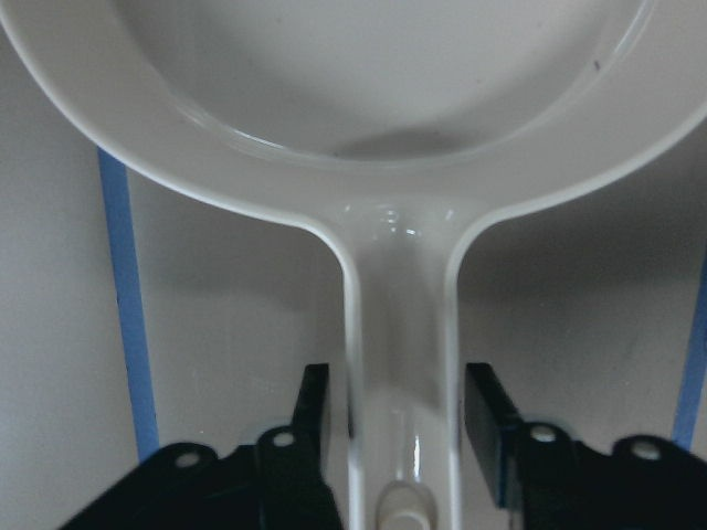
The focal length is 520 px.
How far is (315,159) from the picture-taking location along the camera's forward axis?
0.619ft

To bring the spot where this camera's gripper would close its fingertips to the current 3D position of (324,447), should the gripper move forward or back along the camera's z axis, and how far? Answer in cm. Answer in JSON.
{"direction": "back", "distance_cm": 3.5}

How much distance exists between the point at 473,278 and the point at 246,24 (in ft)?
0.412

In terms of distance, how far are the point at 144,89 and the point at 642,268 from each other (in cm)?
19.8

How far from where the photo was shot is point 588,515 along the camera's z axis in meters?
0.076

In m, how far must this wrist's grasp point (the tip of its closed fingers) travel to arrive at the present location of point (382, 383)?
0.007

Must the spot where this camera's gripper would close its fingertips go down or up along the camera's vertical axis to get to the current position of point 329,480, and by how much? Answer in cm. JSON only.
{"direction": "down", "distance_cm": 5.8}

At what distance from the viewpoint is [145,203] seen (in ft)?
0.645

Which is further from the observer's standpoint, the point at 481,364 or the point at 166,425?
the point at 166,425

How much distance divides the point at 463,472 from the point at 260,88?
0.182 metres

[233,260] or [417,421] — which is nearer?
[417,421]

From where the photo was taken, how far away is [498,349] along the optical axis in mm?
216

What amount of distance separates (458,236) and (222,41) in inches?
4.21

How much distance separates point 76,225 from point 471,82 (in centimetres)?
15.7

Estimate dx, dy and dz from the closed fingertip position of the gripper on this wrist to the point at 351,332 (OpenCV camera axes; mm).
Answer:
(-15, -17, 1)

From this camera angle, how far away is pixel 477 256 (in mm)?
205

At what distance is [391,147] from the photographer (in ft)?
0.621

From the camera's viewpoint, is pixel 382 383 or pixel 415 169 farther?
pixel 415 169

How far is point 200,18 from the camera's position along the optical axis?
0.576 ft

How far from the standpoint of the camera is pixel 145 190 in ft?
0.641

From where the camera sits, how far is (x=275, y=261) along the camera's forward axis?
204mm

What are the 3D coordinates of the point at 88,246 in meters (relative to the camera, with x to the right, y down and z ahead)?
(-0.106, -0.007, 0.200)

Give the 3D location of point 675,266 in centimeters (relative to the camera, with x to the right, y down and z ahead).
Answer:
(12.7, 0.1, 20.8)

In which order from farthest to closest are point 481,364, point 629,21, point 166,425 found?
point 166,425, point 629,21, point 481,364

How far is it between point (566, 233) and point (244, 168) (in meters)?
0.125

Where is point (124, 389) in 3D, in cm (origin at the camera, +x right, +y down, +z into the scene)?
(-10.0, 5.3, 21.6)

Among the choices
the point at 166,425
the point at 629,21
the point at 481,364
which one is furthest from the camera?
the point at 166,425
